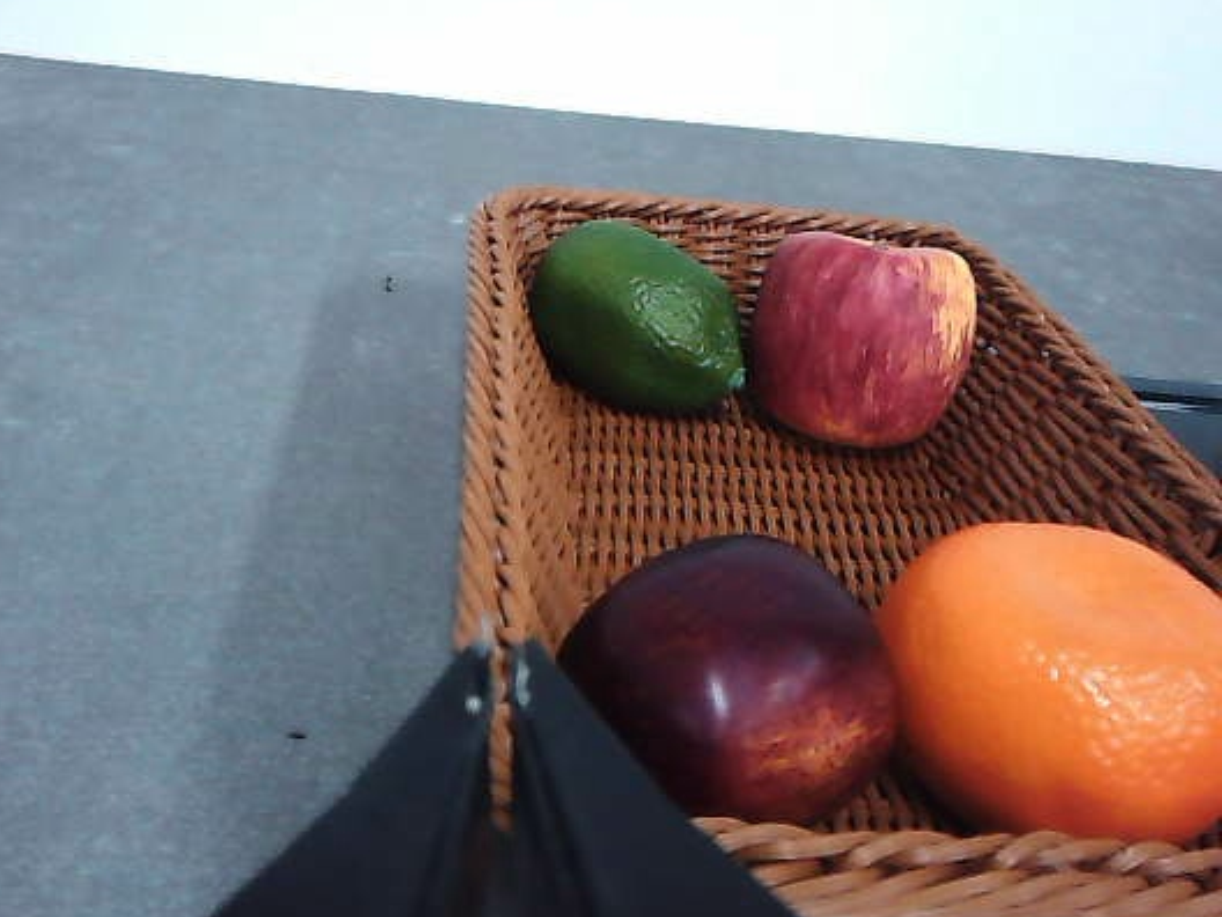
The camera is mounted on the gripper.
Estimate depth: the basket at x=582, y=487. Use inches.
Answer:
13.3 in.
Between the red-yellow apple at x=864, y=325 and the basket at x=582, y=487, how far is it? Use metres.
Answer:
0.102 m.
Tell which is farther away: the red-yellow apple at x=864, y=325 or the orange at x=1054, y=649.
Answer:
The red-yellow apple.
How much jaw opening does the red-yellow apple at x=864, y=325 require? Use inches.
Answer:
2.7 in.
